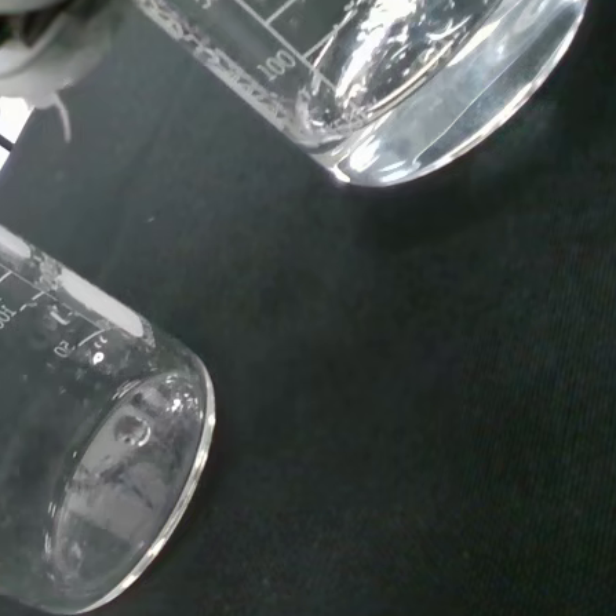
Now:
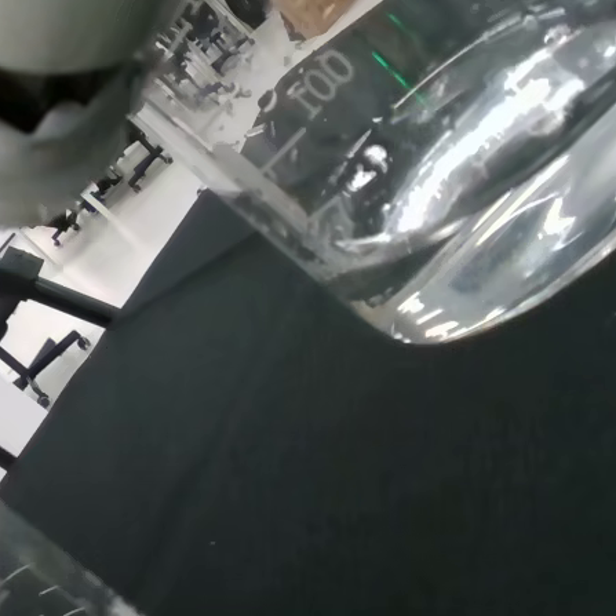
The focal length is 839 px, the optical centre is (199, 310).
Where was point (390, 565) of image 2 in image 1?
[311, 191]
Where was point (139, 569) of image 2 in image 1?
[87, 261]
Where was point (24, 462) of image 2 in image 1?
out of view
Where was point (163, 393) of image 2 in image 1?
[113, 101]
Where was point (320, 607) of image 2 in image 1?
[244, 247]
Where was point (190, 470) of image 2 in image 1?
[135, 163]
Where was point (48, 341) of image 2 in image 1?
hidden
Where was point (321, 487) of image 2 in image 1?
[253, 140]
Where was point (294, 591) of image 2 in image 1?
[221, 241]
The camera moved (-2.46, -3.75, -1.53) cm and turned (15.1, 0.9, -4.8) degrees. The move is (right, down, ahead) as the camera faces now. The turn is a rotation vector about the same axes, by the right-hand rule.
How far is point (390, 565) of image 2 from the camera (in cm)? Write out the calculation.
Match in image 1: (311, 191)
Lens distortion: small
With the camera's turn undone = (311, 191) rotated by (-15.1, -0.9, 4.8) degrees = (298, 422)
Shift in y = 422 - 565 = -143 px
Pixels from centre = 422 - 310 = 112 px
Depth = (focal length × move down - pixels from centre × move ahead) / shift = (839 × (-3.75) - 112 × (-1.53)) / (-143) = (-3146.25 - (-171.36)) / (-143) = -2974.89 / (-143) = 20.8 cm
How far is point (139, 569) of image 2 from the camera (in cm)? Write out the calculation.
Match in image 1: (87, 261)
Lens distortion: small
With the camera's turn undone = (87, 261) rotated by (-15.1, -0.9, 4.8) degrees = (66, 474)
Shift in y = 474 - 569 = -95 px
Pixels from centre = 474 - 310 = 164 px
Depth = (focal length × move down - pixels from centre × move ahead) / shift = (839 × (-3.75) - 164 × (-1.53)) / (-95) = (-3146.25 - (-250.92)) / (-95) = -2895.33 / (-95) = 30.5 cm
